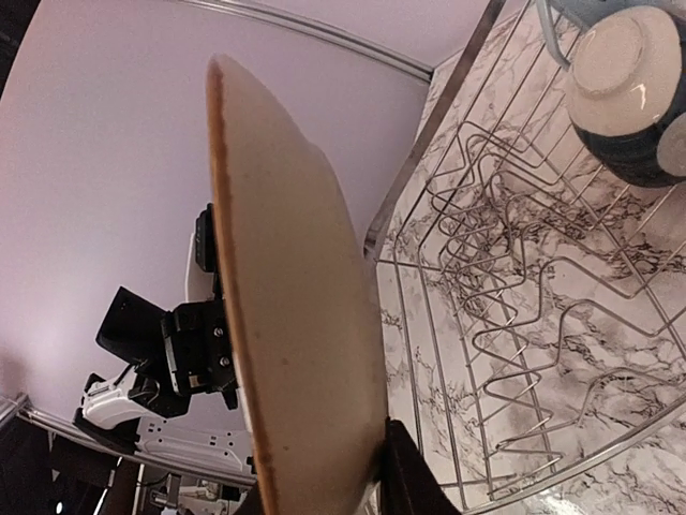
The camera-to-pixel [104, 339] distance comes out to 28.1 cm.
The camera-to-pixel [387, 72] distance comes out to 72.8 cm.
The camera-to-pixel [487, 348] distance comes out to 32.4 cm.
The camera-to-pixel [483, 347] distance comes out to 32.8 cm.
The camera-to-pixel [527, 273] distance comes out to 29.9 cm.
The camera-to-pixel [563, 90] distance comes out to 29.1 cm.
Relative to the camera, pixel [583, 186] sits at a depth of 25.3 cm.
